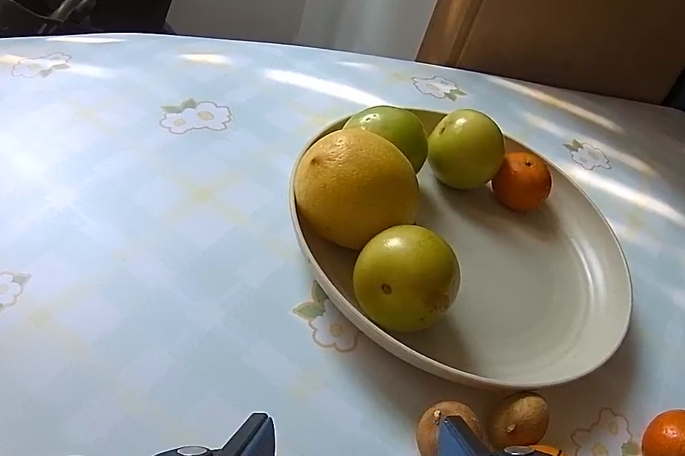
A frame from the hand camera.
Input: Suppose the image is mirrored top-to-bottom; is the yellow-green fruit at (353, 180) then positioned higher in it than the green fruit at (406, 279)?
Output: No
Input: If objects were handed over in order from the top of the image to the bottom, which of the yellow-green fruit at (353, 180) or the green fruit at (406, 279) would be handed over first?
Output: The yellow-green fruit
